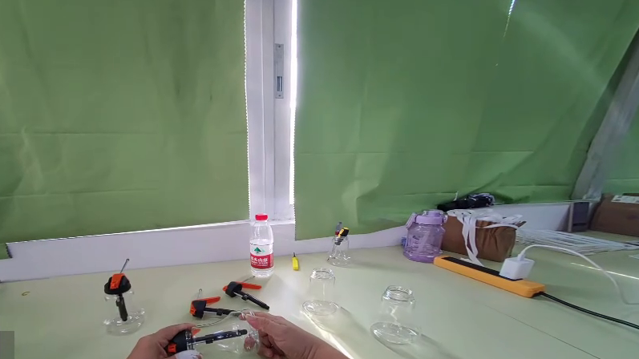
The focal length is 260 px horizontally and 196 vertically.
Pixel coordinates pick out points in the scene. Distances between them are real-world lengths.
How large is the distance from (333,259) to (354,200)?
0.887 ft

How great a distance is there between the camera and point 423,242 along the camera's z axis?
0.882m

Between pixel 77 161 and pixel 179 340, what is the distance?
0.607 m

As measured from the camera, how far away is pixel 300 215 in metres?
0.835

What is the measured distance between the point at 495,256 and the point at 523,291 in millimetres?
264

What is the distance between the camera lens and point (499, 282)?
690 millimetres

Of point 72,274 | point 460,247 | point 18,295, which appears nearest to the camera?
point 18,295

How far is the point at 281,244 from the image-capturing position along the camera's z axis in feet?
2.659

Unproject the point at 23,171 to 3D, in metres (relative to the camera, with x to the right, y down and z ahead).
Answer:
(-0.706, -0.042, 0.472)

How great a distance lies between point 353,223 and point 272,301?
0.476 metres

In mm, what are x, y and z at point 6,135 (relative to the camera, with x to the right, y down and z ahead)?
(-709, -151, 456)

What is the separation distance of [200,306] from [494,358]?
19.25 inches

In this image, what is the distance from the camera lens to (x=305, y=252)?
2.736 feet

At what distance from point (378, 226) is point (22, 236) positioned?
1.086m

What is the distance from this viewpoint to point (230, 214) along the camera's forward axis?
28.02 inches

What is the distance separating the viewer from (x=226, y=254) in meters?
0.616

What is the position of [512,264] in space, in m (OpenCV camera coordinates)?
(0.443, 0.277, 0.717)

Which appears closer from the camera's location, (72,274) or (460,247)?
(72,274)

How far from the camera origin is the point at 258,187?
0.843 metres

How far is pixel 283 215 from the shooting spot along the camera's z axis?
0.874 meters

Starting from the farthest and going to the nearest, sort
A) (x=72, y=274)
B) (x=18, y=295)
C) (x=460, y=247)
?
(x=460, y=247) → (x=72, y=274) → (x=18, y=295)

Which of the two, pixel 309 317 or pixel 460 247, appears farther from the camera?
pixel 460 247
